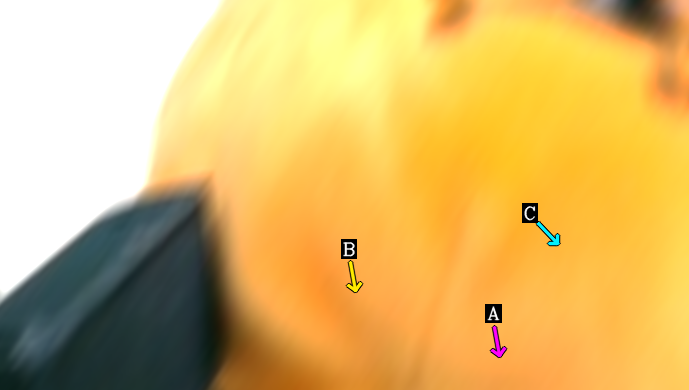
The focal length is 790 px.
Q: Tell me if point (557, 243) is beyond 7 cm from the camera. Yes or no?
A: yes
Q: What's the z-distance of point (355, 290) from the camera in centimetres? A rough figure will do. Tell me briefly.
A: Roughly 8 cm.
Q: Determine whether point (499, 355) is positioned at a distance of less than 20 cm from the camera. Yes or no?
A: yes
